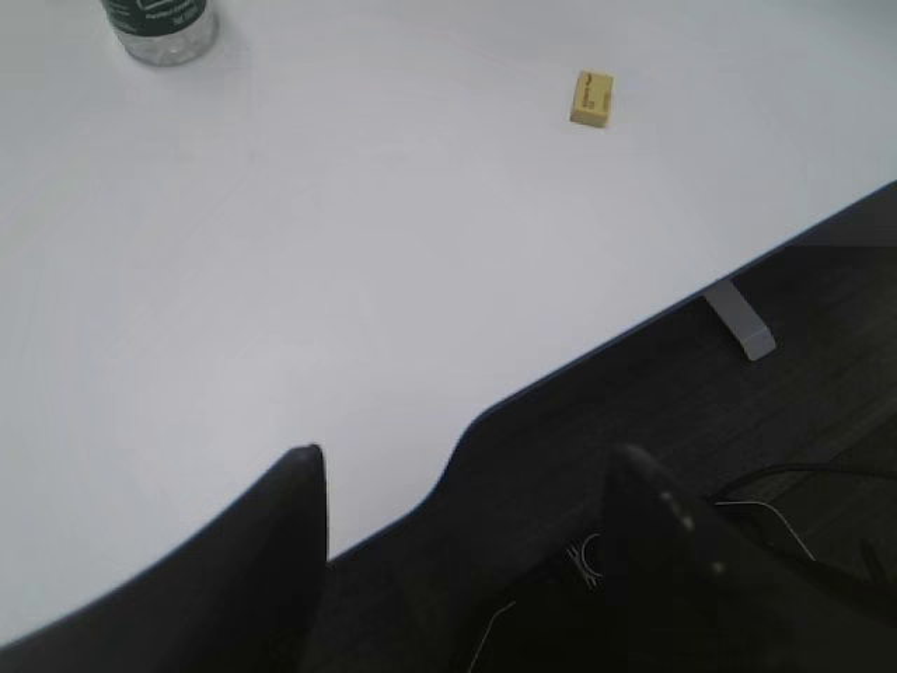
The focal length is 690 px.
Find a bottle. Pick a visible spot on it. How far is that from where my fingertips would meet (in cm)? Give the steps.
Where the fingertips would meet: pixel (464, 513), depth ≈ 12.0 cm
Bottle: pixel (160, 31), depth ≈ 39.2 cm
Forward = object depth - fingertip depth = 39.2 - 12.0 = 27.2 cm
Right of the fingertips ≈ -16.5 cm
Down from the fingertips ≈ -19.2 cm
Straight-line distance = sqrt(forward^2 + right^2 + down^2) = sqrt(27.2^2 + (-16.5)^2 + (-19.2)^2) = 37.2 cm
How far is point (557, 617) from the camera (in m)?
0.81
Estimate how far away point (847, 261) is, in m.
1.21
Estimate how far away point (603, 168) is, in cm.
40.9
